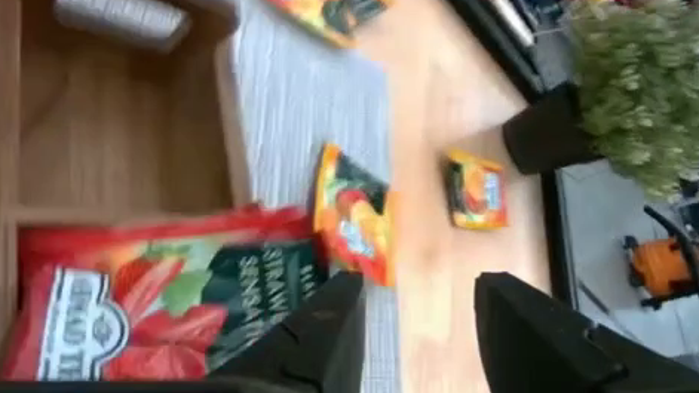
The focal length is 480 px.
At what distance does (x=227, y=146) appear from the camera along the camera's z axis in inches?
6.83

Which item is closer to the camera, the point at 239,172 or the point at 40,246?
the point at 40,246

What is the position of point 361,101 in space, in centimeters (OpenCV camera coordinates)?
(0.9, -6.5, 33.1)

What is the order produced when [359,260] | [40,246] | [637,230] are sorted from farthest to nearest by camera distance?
[637,230] > [359,260] > [40,246]

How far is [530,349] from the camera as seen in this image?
7.5 centimetres

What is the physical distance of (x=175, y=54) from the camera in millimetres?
201

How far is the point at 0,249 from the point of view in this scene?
4.52 inches

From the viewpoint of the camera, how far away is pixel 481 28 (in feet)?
1.746

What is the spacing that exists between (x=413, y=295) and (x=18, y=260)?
0.222 metres

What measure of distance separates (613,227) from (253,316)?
12.763 feet

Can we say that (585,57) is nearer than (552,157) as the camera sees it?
Yes

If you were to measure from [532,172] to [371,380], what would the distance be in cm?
33.0

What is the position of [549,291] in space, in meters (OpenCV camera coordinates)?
(0.194, 0.092, 0.455)

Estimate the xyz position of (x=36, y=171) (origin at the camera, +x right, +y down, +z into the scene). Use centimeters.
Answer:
(-10.8, -0.9, 17.2)

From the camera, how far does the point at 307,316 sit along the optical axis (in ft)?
0.257

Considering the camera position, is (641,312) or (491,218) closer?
(491,218)

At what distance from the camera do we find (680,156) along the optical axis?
0.385 meters

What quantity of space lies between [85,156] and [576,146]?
1.322 feet

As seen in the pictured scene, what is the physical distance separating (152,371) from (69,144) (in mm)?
107

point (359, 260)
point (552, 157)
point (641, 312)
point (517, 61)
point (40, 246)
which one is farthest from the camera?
point (641, 312)

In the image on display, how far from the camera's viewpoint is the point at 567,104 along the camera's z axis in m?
0.438

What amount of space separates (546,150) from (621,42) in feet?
0.395

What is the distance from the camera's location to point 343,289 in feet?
0.294
